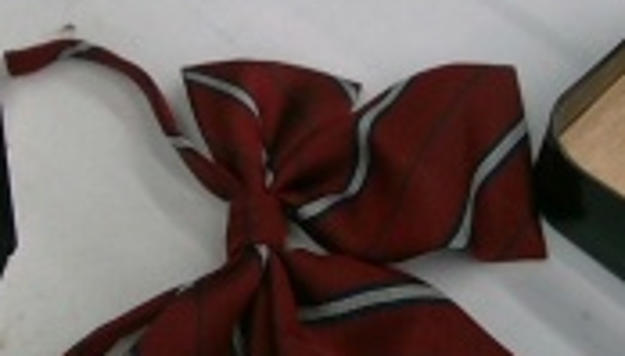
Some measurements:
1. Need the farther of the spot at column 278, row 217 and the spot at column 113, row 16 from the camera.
the spot at column 113, row 16
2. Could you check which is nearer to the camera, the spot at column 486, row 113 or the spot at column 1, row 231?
the spot at column 1, row 231
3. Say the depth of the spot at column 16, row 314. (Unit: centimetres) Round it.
21 cm
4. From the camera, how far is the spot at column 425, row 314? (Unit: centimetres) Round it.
20 cm
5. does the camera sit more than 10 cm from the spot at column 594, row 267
yes
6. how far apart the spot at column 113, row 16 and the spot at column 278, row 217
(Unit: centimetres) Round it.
11 cm
